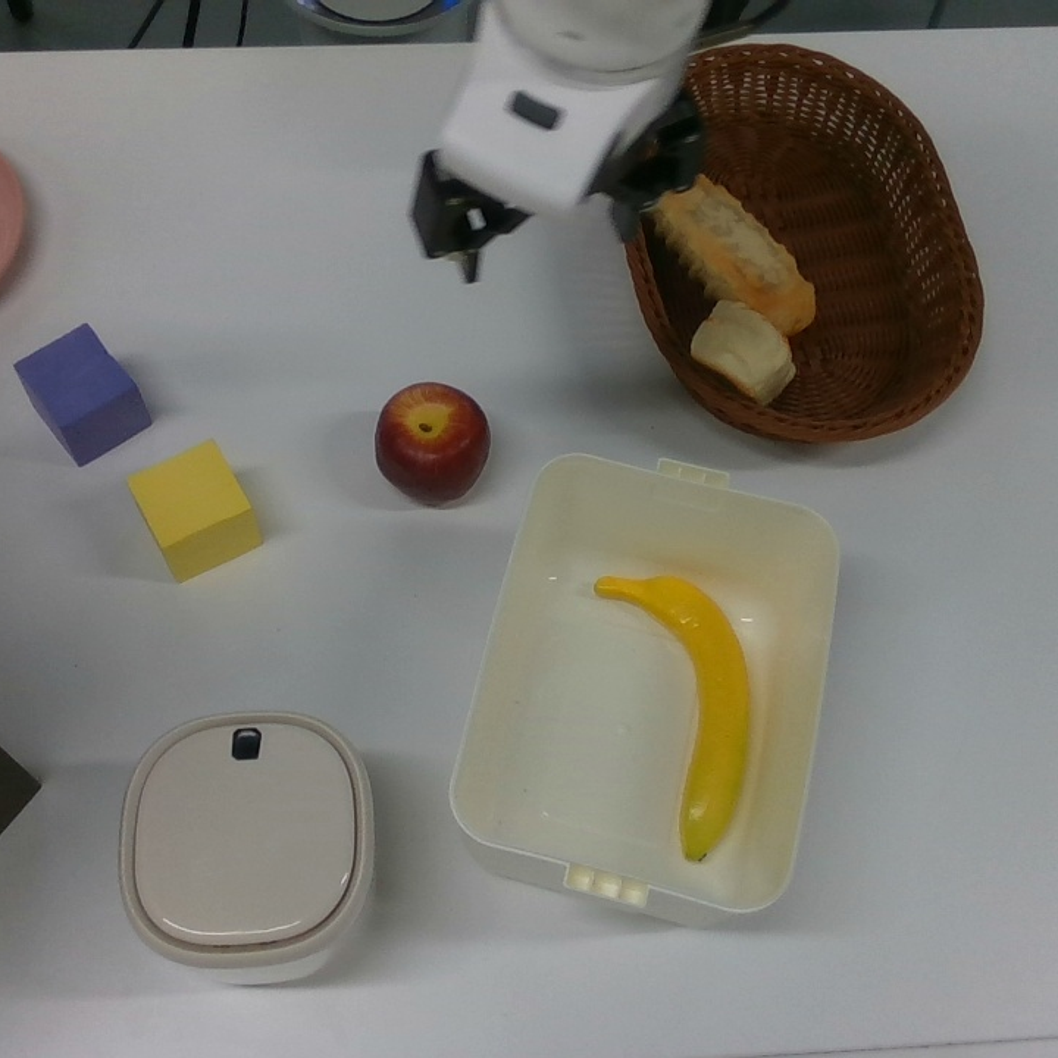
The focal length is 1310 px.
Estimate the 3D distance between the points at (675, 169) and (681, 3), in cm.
18.0
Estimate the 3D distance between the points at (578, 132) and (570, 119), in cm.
0.6
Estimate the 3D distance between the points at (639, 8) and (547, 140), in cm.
6.3
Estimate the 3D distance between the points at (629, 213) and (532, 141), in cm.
19.9
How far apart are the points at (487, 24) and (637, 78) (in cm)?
6.5
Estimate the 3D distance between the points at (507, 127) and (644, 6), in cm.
7.1
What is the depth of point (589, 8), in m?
0.488
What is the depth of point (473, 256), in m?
0.699
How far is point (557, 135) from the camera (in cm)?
52.5
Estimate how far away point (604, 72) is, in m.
0.518
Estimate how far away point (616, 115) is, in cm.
52.5
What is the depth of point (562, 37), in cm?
50.6
